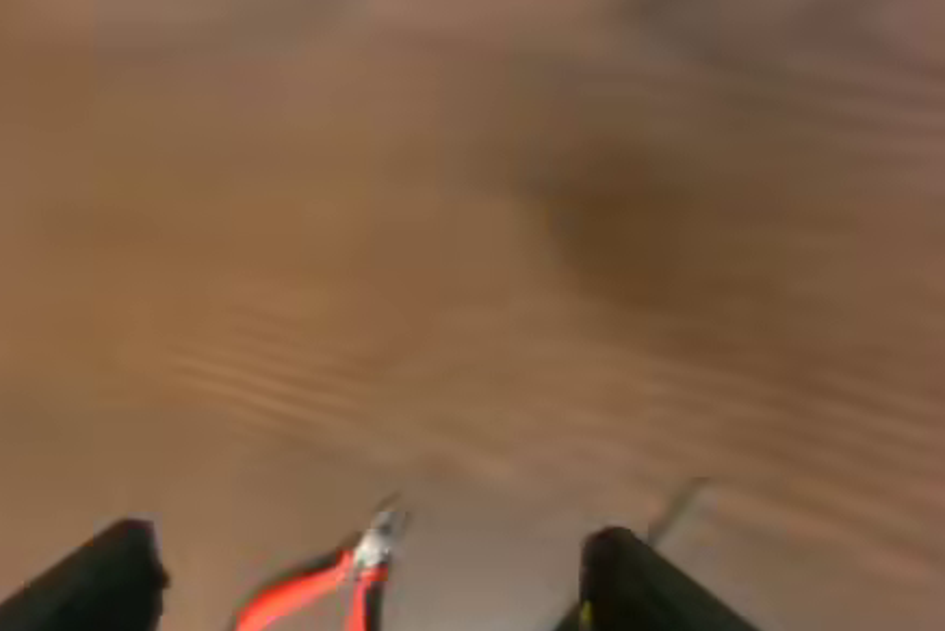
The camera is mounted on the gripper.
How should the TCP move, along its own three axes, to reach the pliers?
left 1.0 centimetres / down 18.1 centimetres / forward 17.6 centimetres
